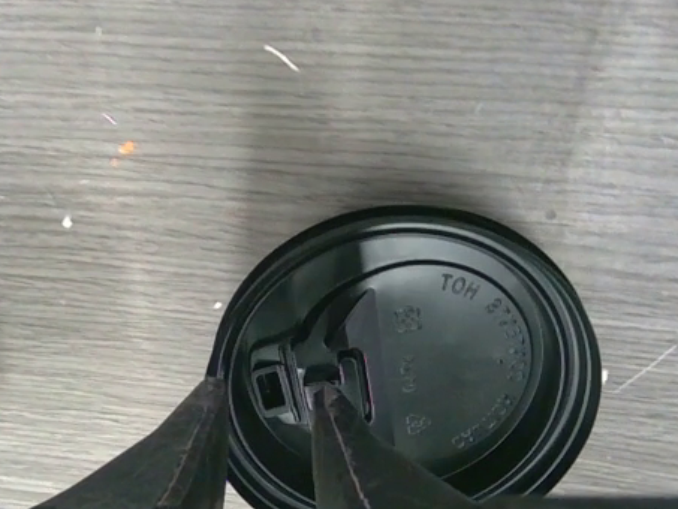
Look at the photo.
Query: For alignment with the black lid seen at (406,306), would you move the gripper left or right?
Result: Right.
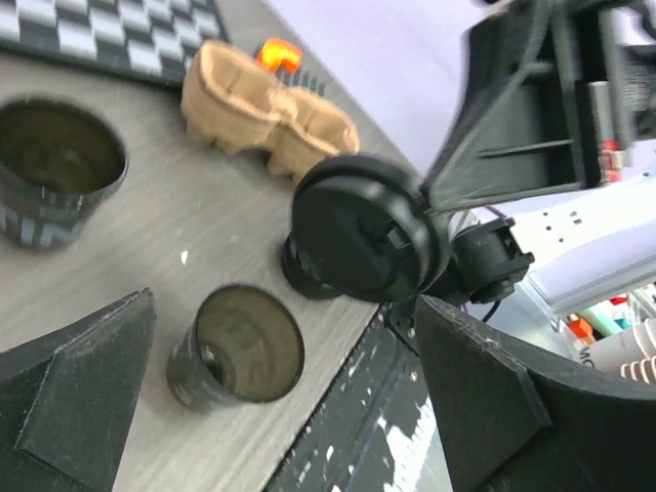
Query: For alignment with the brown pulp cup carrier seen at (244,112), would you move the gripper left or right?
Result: Left.
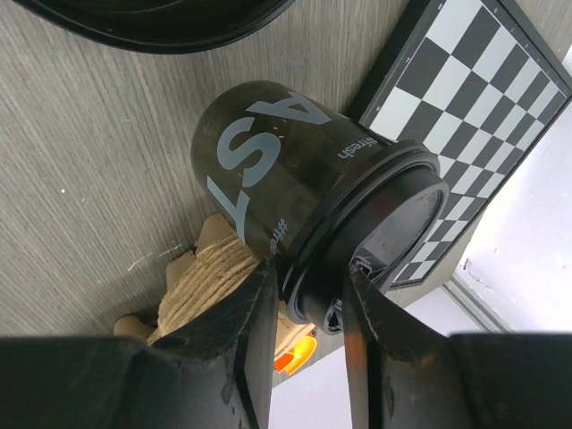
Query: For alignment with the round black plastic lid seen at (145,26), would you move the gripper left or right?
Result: Left.
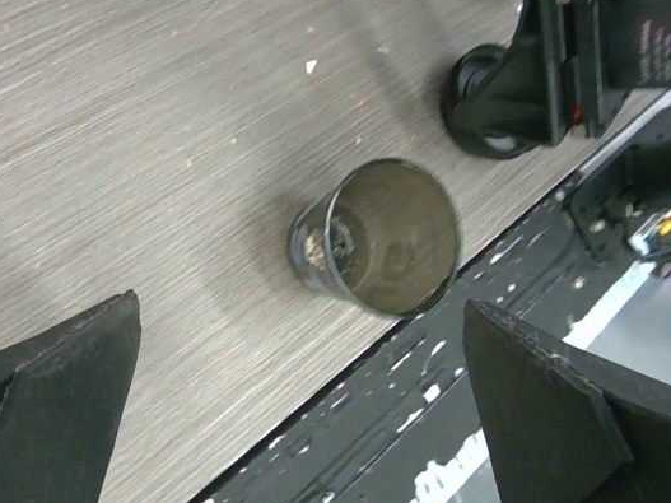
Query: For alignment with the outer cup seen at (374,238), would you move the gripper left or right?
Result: Right.
